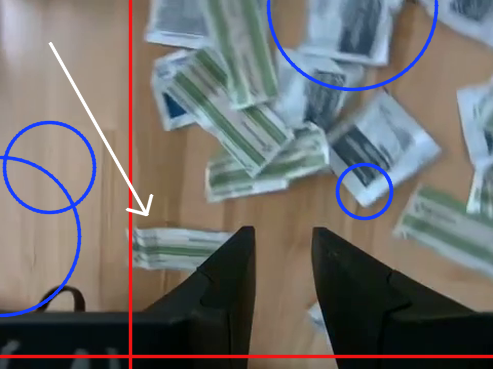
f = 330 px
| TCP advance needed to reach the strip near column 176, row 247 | 11.8 centimeters |
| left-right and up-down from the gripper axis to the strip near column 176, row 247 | left by 6.8 centimeters, down by 7.0 centimeters |
